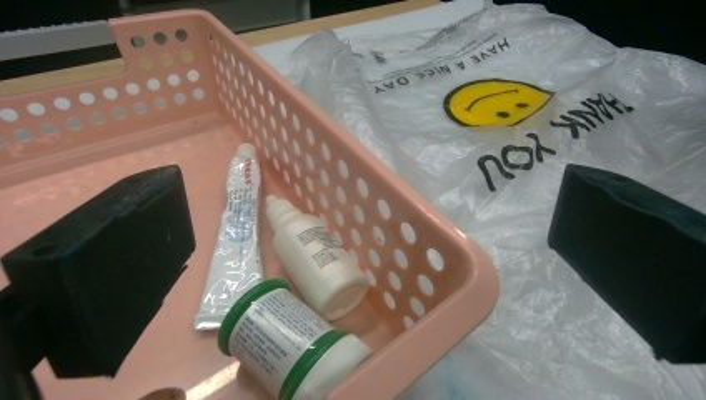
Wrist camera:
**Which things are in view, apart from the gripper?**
A basket, a tube, a small bottle, a cylindrical container and a plastic bag.

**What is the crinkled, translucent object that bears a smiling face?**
It is a plastic carrier bag.

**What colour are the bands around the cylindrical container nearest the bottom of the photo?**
The bands are green.

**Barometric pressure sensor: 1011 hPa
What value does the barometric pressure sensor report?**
The barometric pressure sensor reports 1011 hPa.

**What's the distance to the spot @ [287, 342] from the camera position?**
The camera is separated from the spot @ [287, 342] by 13.6 centimeters.

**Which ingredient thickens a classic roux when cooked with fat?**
Flour.

